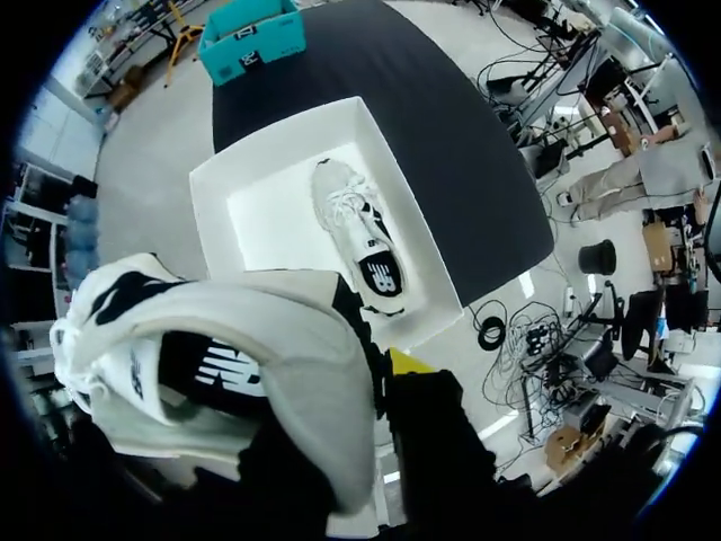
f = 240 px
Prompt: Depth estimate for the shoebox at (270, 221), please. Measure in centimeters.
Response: 43.2

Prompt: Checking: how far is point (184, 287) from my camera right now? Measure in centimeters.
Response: 7.8

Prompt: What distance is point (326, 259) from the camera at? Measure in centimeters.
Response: 43.4

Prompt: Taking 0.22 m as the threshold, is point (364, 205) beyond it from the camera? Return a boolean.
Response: True

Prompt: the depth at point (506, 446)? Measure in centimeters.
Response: 118.2

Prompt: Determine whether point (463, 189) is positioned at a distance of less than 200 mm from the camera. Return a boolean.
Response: False

